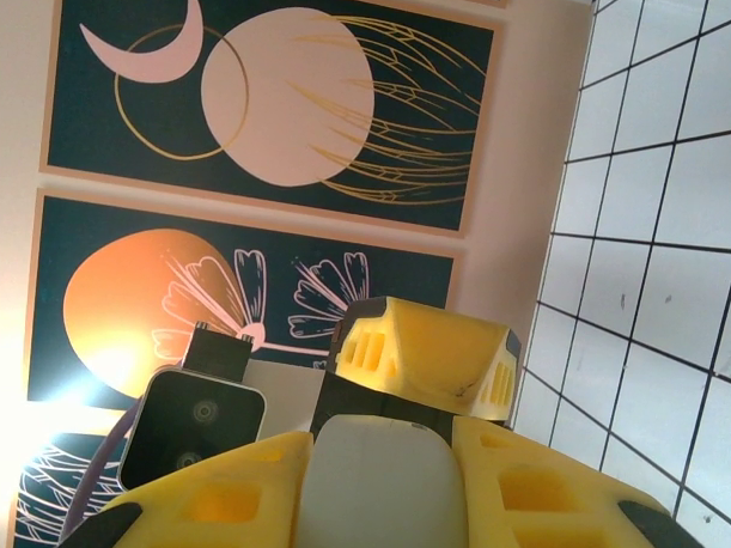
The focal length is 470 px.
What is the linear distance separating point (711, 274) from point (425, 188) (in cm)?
41.1

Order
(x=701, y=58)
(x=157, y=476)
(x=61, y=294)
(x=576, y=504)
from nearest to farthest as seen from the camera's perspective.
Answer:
(x=576, y=504)
(x=157, y=476)
(x=701, y=58)
(x=61, y=294)

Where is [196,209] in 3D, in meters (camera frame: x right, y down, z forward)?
(-0.248, -0.094, 0.692)

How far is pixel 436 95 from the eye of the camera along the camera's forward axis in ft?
2.348

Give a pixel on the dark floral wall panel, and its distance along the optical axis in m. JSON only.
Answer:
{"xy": [114, 308], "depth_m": 0.692}

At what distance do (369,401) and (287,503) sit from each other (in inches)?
4.38

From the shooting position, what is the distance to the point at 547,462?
72 mm

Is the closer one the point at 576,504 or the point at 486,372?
the point at 576,504

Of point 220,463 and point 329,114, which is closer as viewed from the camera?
point 220,463

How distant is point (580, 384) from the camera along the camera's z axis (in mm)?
555

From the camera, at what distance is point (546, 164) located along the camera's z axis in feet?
2.365

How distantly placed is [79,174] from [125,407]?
34.9cm

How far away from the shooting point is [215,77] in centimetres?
67.4

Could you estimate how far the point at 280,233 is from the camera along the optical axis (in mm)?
712

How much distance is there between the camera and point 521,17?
2.346ft

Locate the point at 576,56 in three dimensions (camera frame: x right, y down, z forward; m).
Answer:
(0.326, -0.336, 0.728)

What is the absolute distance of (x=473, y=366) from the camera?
0.114m

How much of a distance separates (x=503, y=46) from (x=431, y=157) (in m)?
0.200
